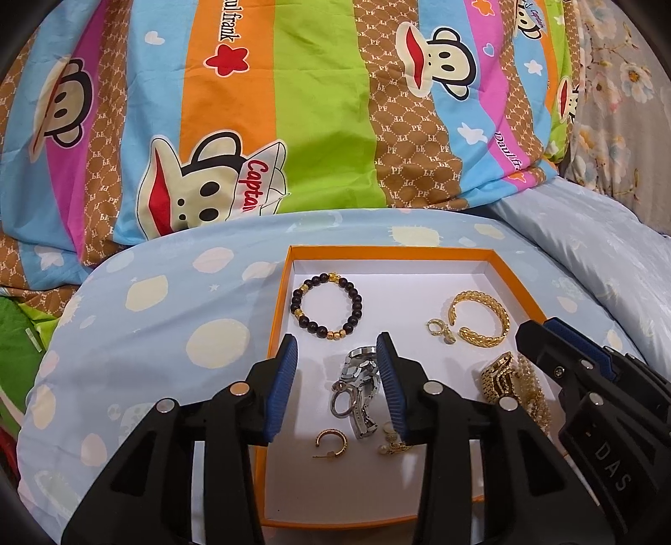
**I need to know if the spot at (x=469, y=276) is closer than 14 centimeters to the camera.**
No.

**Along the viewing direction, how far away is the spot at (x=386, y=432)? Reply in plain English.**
12.5 centimeters or so.

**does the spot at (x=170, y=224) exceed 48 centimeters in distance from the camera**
No.

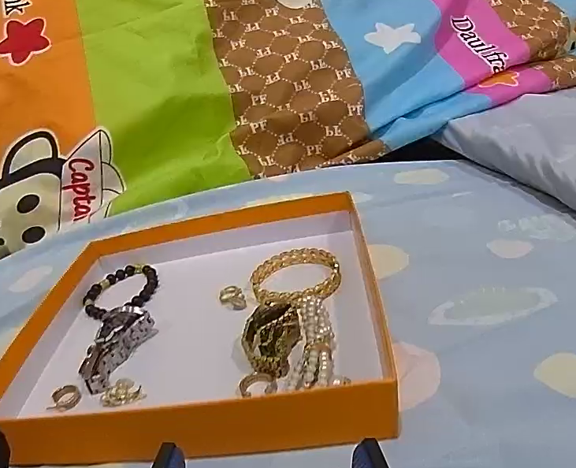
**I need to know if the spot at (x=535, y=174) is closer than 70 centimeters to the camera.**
Yes.

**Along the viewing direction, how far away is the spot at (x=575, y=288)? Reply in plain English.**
24.7 centimeters or so.

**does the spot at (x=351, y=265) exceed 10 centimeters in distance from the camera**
Yes.

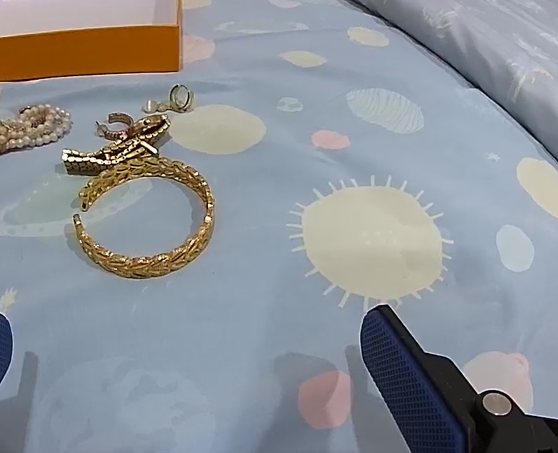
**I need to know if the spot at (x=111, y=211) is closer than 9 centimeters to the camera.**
No.

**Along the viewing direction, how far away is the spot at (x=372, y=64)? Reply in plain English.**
29.2 centimeters or so.

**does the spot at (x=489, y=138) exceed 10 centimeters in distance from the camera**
Yes.

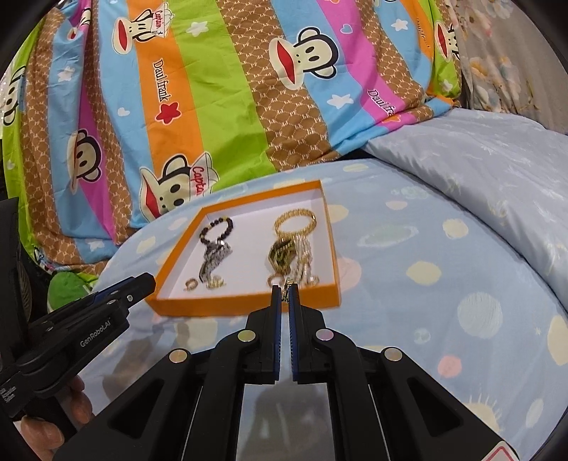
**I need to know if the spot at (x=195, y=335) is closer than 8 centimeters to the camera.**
No.

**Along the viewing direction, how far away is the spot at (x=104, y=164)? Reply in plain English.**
48.2 centimeters or so.

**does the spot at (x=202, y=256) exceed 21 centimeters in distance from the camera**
Yes.

